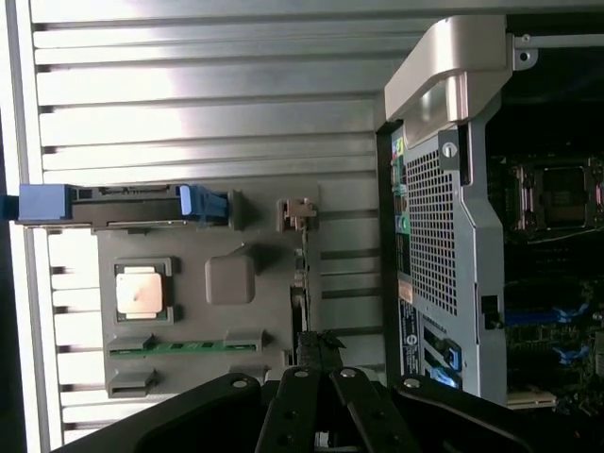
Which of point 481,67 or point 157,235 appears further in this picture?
point 157,235

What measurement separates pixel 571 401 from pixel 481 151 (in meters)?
0.309

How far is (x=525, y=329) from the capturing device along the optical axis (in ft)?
1.200

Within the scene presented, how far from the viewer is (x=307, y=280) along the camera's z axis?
29.5 cm

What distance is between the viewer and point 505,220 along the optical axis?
36.0cm

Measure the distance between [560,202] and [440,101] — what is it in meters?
0.215

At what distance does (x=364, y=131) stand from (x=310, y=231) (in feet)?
0.376

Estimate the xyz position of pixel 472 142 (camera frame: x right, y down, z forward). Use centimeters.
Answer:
(10.3, -5.3, 22.1)

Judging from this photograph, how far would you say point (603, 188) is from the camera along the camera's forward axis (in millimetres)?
359

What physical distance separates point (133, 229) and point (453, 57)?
0.934 ft

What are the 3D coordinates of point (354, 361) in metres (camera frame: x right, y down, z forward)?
(0.054, 0.134, 0.379)

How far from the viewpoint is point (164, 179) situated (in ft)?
1.214

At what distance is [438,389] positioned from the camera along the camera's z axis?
9.7cm

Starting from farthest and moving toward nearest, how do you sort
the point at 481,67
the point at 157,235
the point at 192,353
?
1. the point at 157,235
2. the point at 192,353
3. the point at 481,67

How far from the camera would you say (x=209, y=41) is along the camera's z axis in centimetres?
36.6

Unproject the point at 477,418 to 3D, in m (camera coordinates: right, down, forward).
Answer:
(0.040, 0.043, 0.084)

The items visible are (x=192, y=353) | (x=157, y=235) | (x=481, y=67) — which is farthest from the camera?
(x=157, y=235)

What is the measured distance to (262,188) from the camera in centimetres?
36.9

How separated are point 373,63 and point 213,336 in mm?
315

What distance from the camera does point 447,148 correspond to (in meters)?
0.221

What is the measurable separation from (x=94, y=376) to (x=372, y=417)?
385 millimetres

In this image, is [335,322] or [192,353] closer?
[192,353]

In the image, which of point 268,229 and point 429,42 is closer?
point 429,42
